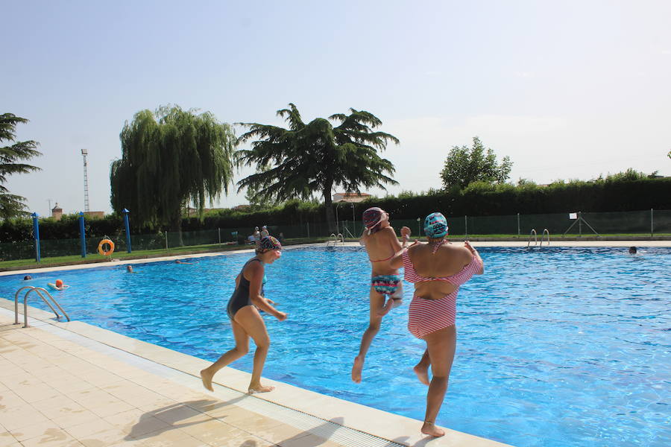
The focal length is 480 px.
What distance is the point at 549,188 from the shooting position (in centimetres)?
2995

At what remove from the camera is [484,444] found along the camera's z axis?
355 centimetres

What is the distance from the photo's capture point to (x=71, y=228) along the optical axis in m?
37.8

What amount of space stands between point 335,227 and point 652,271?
26.9 metres

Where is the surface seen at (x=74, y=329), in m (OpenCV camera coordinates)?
(-4.60, 1.87, 8.52)

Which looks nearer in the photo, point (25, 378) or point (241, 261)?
point (25, 378)

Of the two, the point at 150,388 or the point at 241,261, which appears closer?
the point at 150,388

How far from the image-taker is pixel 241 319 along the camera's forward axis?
4.59 m

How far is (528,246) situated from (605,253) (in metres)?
3.59

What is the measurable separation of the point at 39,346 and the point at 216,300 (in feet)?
19.1

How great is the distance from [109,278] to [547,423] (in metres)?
18.5

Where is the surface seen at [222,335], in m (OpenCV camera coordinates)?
(-2.09, 2.08, 8.97)

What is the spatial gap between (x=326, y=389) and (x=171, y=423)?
2.46m

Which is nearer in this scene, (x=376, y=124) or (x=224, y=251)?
(x=224, y=251)

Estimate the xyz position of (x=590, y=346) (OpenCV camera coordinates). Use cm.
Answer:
(374, 181, 709)

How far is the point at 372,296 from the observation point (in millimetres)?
4910

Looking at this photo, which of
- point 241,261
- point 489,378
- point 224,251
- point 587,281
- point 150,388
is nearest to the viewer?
point 150,388

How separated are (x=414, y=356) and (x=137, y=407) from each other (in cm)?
399

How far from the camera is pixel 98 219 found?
39281 millimetres

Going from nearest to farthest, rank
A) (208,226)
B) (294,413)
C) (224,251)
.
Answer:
(294,413) < (224,251) < (208,226)

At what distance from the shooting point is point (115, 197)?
33594 mm

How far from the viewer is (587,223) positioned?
2561 centimetres

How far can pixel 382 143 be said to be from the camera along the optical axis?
37.9 meters
